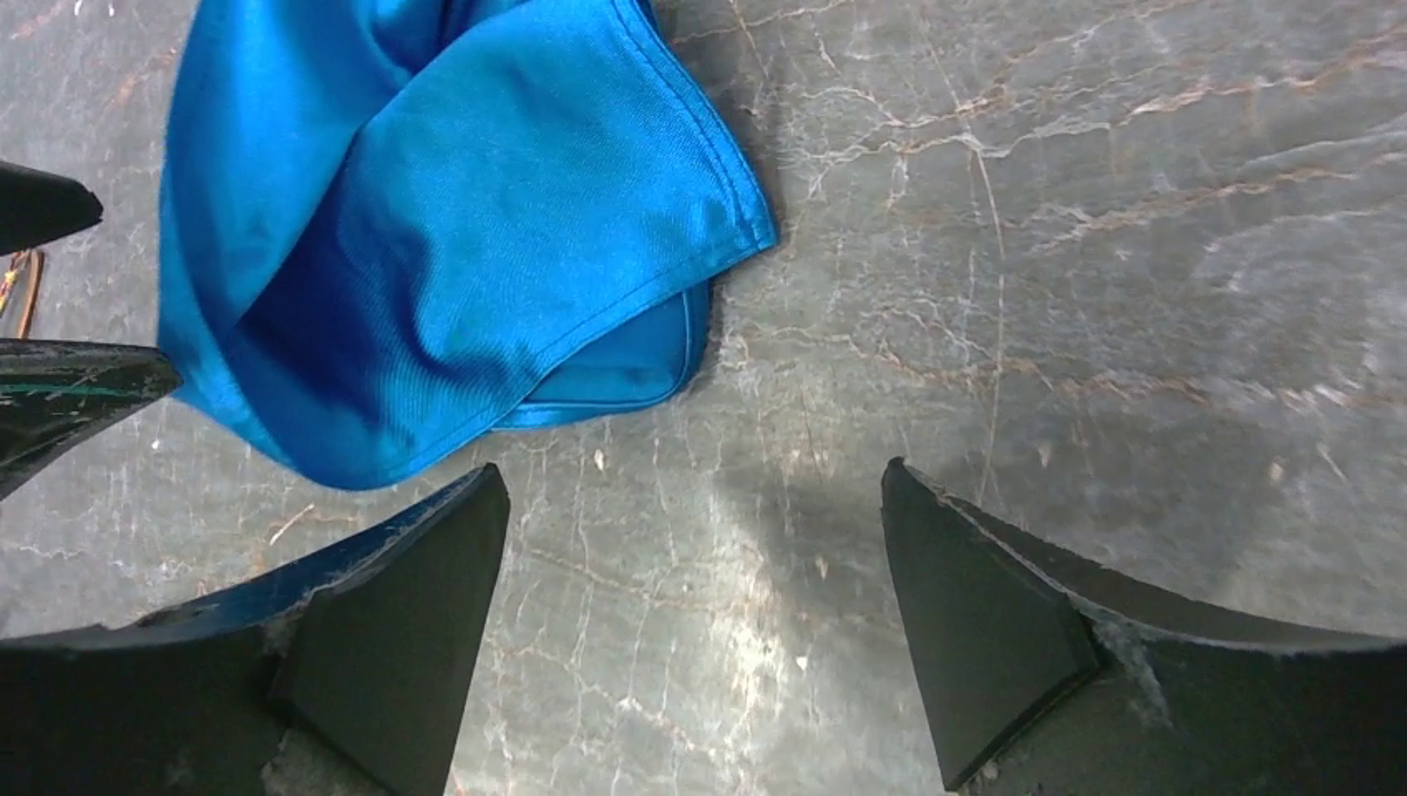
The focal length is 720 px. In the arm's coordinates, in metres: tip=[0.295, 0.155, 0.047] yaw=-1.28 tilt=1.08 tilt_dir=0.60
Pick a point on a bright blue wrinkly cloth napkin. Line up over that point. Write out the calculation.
Bright blue wrinkly cloth napkin: at (462, 198)
Spot straight below the gripper: (770, 481)
Offset right in the image ≈ -0.079 m
Offset up in the image ≈ 0.080 m
Image right, in the arm's axes = (cos(yaw), sin(yaw)) = (cos(-1.28), sin(-1.28)) = (0.287, -0.958)
Image up, in the arm's axes = (-sin(yaw), cos(yaw)) = (0.958, 0.287)
Move = offset right × image right + offset up × image up = -0.079 × (0.287, -0.958) + 0.080 × (0.958, 0.287) = (0.054, 0.099) m
Goal = tip + move = (0.295, 0.155) + (0.054, 0.099) = (0.349, 0.254) m
Length of the move = √(0.054² + 0.099²) = 0.113 m
Already lined up (within 0.02 m)? 0.113 ≥ 0.02, so no
